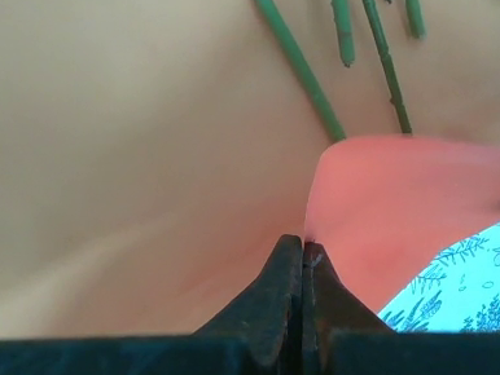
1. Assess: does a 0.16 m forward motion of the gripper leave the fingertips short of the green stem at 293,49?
No.
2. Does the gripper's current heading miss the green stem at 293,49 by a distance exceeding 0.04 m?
No.
